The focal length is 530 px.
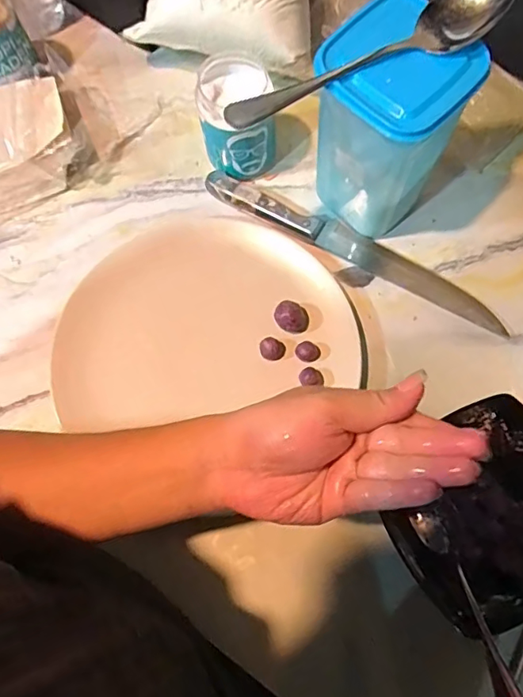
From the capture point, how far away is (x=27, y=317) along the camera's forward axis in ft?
1.58

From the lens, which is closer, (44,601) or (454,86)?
(44,601)

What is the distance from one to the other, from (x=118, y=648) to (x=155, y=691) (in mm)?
34

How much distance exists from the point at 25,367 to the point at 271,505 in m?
0.29

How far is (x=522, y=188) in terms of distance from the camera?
1.642 ft

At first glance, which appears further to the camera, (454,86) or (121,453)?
(454,86)

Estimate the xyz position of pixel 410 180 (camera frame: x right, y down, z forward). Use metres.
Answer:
(0.121, -0.136, 0.432)

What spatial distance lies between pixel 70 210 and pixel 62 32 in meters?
0.20

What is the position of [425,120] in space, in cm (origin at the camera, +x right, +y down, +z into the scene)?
(10.8, -14.8, 35.1)

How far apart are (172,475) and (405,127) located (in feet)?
0.87

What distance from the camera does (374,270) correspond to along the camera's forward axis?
0.48 m

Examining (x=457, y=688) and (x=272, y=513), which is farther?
(x=457, y=688)

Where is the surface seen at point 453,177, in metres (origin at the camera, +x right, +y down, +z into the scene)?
(0.183, -0.162, 0.504)

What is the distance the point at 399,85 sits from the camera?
1.167 ft

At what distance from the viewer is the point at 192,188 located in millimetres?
513

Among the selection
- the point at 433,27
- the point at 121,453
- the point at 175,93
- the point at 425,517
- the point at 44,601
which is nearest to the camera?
the point at 44,601

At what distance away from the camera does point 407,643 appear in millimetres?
406

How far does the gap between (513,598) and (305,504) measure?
0.646 ft

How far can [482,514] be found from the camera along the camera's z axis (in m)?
0.38

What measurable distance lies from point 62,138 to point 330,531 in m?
0.41

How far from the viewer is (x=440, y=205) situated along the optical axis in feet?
1.63

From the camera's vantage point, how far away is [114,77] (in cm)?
55.4

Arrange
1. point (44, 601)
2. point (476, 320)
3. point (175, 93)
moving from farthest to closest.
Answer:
1. point (175, 93)
2. point (476, 320)
3. point (44, 601)
